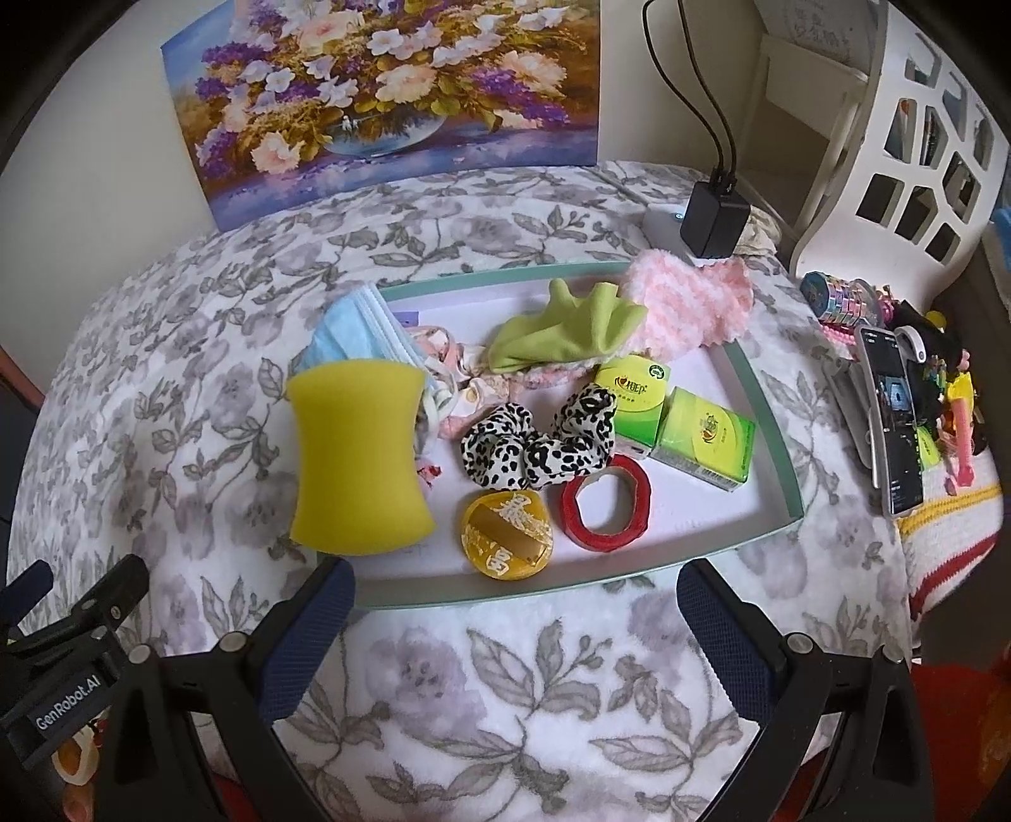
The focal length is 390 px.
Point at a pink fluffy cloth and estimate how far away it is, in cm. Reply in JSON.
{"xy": [688, 296], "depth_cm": 23.1}
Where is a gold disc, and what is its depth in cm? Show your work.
Position in the image: (505, 535)
Endpoints: (460, 540), (551, 532)
Span in pixels = √((551 − 460)² + (540 − 532)²) = 91 px
Physical span ≈ 5.1 cm
Depth = focal length × physical span ÷ span in pixels = 390 × 5.1 ÷ 91 = 21.9 cm
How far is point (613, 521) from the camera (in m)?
0.23
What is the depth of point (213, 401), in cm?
28.2
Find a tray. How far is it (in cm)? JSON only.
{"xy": [767, 430], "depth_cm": 22.8}
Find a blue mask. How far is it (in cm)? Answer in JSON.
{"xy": [354, 329], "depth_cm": 21.7}
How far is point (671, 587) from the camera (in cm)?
20.9
